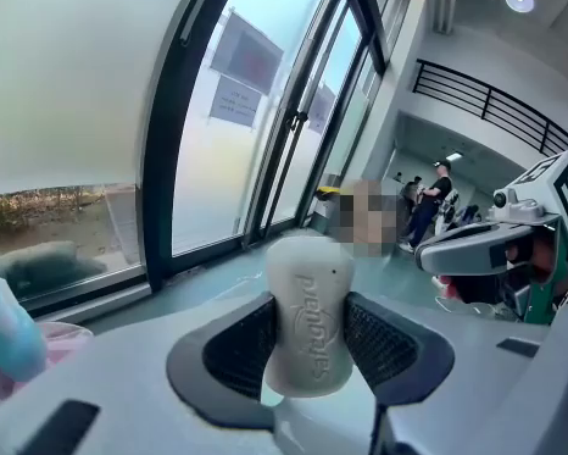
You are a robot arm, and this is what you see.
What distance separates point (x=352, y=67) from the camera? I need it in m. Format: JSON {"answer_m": 1.39}
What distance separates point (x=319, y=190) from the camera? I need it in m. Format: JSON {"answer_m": 2.13}
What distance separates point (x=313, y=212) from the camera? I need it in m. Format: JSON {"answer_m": 2.30}
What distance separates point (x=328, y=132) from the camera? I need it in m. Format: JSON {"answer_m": 1.73}
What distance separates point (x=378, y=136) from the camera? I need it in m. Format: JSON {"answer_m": 2.31}
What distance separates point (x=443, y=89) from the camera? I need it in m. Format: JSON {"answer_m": 2.20}
